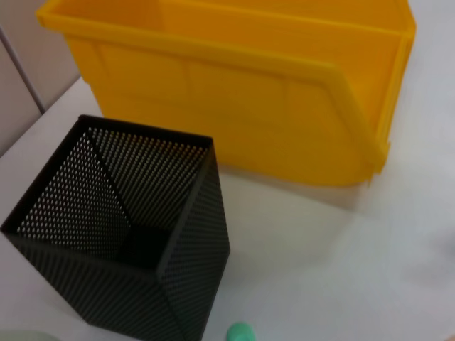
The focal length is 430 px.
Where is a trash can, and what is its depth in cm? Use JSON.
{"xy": [234, 93], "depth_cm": 25.6}
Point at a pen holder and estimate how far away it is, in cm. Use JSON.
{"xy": [136, 235], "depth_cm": 29.0}
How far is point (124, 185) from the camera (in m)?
0.26
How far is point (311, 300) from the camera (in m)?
0.26
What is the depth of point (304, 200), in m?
0.31
